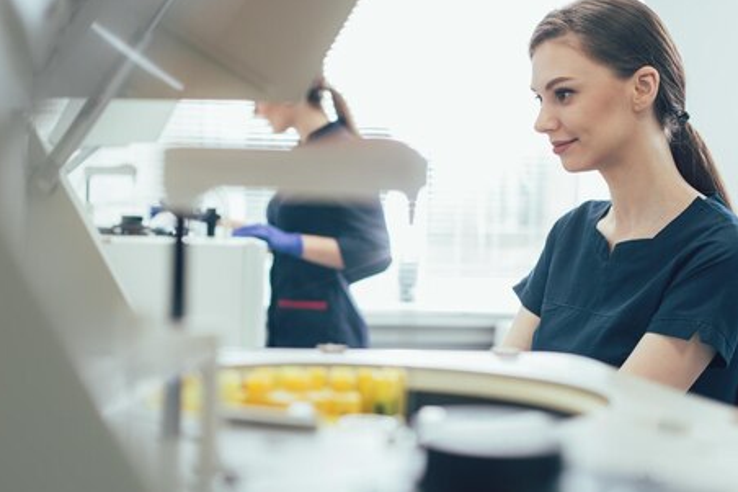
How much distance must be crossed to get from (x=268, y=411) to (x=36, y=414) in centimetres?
20

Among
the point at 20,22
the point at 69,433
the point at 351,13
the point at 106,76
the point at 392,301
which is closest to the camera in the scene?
the point at 69,433

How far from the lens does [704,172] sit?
1.04 m

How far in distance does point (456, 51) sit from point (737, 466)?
1.25 m

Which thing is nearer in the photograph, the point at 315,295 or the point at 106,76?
the point at 106,76

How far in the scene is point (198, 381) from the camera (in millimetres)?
288

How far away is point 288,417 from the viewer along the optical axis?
0.40 m

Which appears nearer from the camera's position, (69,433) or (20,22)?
(69,433)

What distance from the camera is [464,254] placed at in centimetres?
104

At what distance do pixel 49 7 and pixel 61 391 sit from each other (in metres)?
0.15

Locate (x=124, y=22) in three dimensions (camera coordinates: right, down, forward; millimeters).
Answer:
(-103, -94, 391)

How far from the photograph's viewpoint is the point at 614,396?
0.53m

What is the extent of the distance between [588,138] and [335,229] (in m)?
0.39

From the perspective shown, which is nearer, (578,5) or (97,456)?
(97,456)

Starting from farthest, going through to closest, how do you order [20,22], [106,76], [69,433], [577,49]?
1. [577,49]
2. [106,76]
3. [20,22]
4. [69,433]

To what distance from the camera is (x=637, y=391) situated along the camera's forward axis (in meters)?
0.54

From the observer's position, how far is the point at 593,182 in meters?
1.48

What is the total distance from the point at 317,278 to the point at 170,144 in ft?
2.05

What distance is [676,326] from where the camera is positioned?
0.87m

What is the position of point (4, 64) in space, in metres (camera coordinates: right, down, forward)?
(-0.09, -0.05, 0.24)

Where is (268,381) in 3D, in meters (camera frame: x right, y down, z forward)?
(-0.06, 0.08, 0.56)

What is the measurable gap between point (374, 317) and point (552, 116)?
35cm

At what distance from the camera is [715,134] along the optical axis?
8.65 feet
